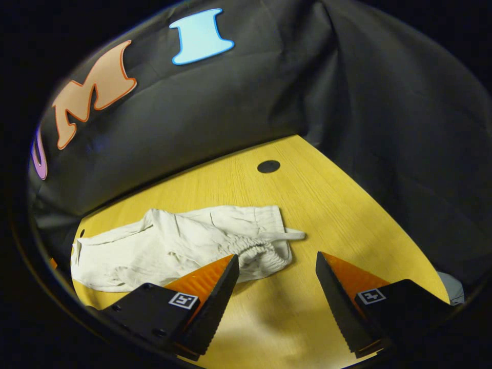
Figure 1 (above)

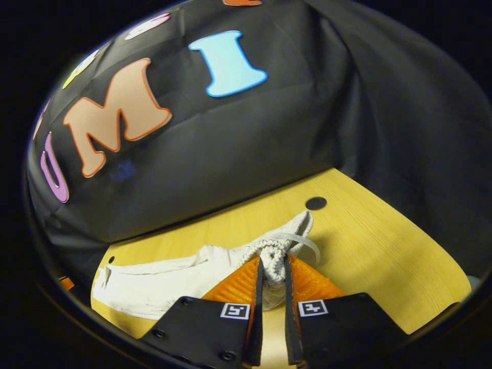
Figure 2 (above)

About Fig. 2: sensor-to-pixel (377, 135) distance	43.7cm.
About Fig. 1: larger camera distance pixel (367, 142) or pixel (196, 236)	Pixel (367, 142).
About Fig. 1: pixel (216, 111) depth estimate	40.2cm.
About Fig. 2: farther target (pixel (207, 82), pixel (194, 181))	Pixel (194, 181).
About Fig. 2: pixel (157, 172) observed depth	44.1cm.
